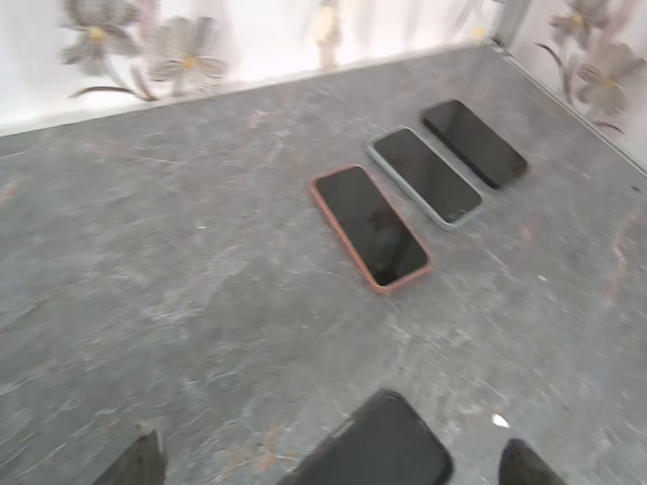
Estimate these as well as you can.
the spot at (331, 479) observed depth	30.6 centimeters
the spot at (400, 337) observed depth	37.7 centimeters
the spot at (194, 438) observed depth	31.1 centimeters
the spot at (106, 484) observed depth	7.7 centimeters
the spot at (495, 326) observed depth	39.6 centimeters
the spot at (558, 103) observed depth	63.7 centimeters
